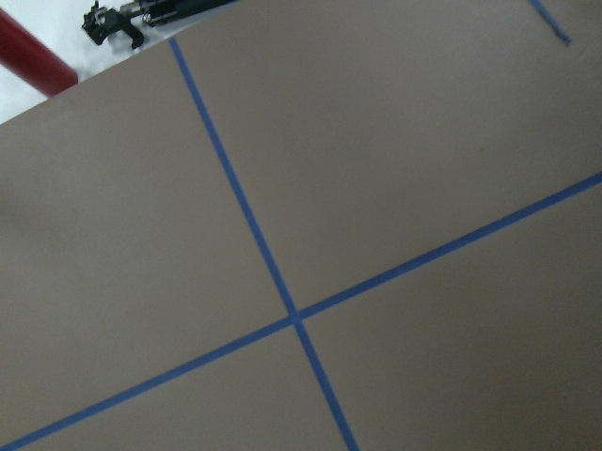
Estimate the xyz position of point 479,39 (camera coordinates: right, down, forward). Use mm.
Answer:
(201, -213, 493)

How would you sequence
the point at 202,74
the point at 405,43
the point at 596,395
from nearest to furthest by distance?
1. the point at 596,395
2. the point at 405,43
3. the point at 202,74

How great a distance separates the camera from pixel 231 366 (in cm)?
45.4

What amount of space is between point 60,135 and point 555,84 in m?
0.583

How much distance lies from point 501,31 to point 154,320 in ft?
1.651

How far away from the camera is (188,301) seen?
1.564 feet

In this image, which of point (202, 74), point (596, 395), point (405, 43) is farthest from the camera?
point (202, 74)

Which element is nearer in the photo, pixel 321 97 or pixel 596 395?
pixel 596 395

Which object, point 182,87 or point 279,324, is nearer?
point 279,324

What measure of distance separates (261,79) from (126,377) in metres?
0.370

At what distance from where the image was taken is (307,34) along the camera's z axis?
528 millimetres

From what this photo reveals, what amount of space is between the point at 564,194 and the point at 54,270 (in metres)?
0.565

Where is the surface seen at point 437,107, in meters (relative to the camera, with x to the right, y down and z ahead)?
(0.150, -0.133, 0.482)

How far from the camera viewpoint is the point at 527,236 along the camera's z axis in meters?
0.437

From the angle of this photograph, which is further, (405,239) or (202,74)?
(202,74)

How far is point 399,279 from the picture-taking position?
1.466 ft

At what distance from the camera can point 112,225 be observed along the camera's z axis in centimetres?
51.2

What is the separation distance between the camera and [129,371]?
470 mm

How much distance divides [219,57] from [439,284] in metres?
0.373

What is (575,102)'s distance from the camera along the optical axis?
18.09 inches

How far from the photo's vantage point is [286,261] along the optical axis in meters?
0.469

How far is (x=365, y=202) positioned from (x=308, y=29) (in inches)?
9.02

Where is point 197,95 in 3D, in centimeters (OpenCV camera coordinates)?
(-12.7, -16.2, 53.3)
